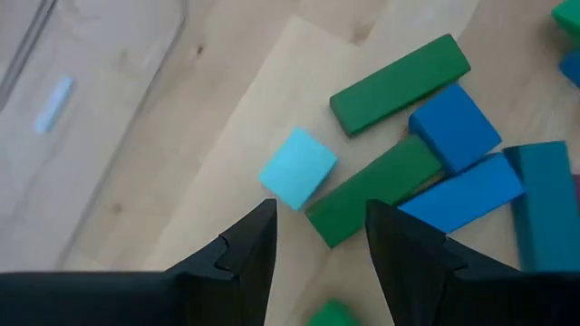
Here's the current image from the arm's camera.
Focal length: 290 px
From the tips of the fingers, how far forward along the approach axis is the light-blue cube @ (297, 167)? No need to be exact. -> 5 cm
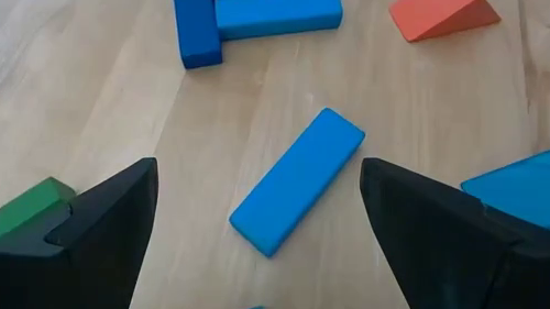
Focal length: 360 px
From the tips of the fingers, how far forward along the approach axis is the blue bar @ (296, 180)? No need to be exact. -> 5 cm
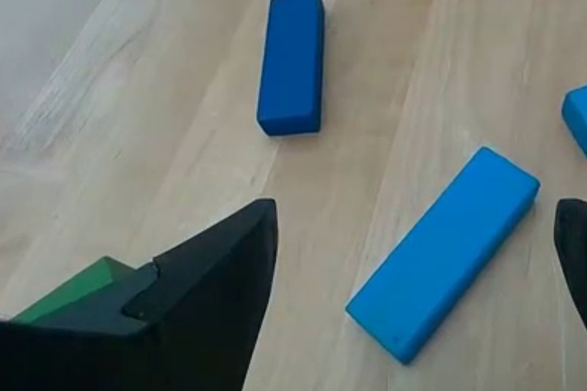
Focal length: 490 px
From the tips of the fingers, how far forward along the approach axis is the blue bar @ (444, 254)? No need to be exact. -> 4 cm
